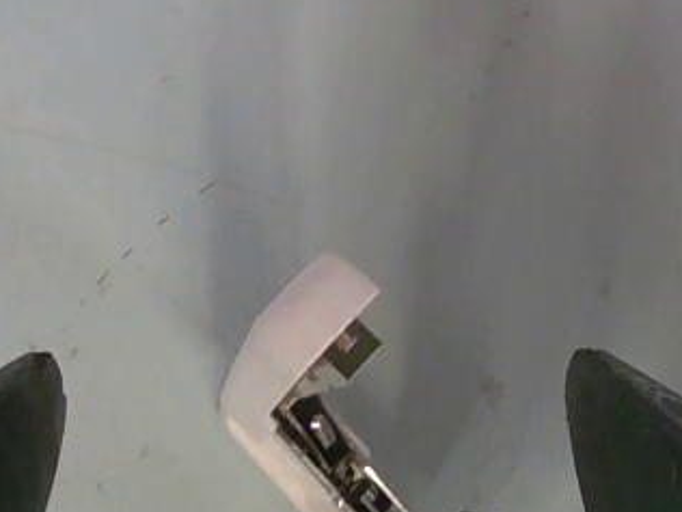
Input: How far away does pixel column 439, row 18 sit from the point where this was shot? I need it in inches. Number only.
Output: 14.1
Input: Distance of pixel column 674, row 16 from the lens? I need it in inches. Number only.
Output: 16.6
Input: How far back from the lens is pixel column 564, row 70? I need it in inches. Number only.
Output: 15.3
